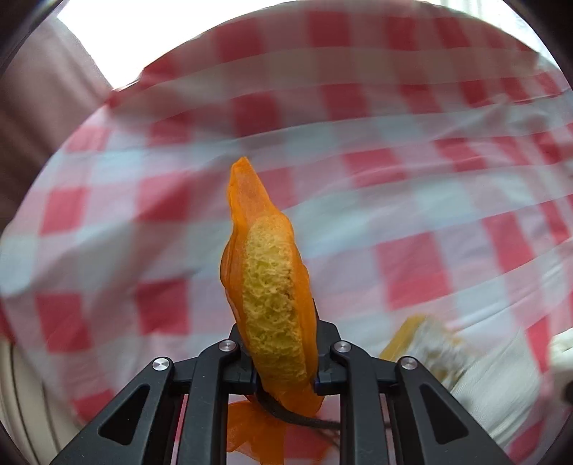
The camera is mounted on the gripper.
A string stretched from point 238,64 to point 130,219 would measure 219 mm.
A string stretched from point 231,268 to point 251,334 would measure 24 mm.
A string stretched from point 440,106 to point 324,387 would measure 345 mm.
